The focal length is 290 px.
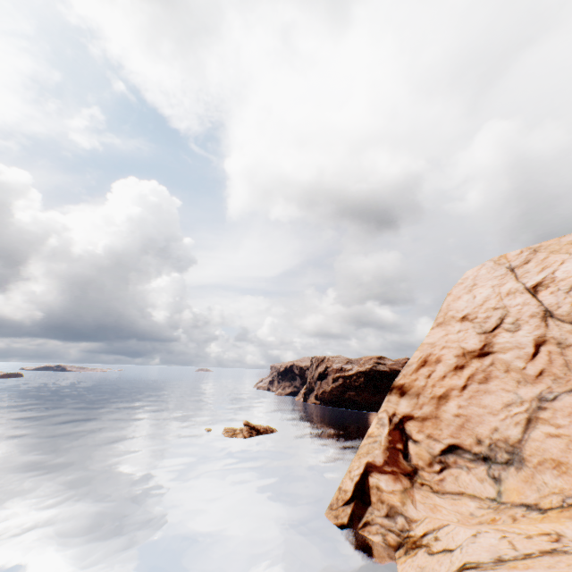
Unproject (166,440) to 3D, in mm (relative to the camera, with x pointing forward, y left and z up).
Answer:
(47094, 19647, -25386)

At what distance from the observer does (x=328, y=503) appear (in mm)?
27891

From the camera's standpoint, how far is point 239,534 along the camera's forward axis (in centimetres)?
2234

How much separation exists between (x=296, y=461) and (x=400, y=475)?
16822mm

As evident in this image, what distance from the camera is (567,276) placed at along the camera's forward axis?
2814 centimetres

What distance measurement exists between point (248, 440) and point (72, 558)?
1240 inches

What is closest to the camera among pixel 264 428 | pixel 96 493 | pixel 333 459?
pixel 96 493

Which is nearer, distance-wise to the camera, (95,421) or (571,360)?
(571,360)

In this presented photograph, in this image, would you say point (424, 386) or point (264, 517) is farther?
point (424, 386)

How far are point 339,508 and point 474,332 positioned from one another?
23560mm

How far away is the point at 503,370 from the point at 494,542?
1665cm

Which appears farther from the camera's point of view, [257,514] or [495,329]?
[495,329]

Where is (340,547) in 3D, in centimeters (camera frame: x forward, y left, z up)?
(2130, -409, -1947)

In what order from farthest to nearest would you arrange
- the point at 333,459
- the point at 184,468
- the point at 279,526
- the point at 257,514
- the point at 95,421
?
the point at 95,421 > the point at 333,459 > the point at 184,468 > the point at 257,514 > the point at 279,526

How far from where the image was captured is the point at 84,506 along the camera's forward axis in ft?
84.7

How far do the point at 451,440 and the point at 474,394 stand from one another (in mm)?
5061

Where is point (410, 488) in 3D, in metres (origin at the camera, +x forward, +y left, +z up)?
(25.59, -11.16, -18.12)

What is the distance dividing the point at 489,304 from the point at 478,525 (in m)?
21.8

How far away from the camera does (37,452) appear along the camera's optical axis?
128ft

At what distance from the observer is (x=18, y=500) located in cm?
2634

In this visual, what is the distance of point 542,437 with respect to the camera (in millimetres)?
22562

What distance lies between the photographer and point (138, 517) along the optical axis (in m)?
24.3

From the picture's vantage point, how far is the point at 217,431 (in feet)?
177
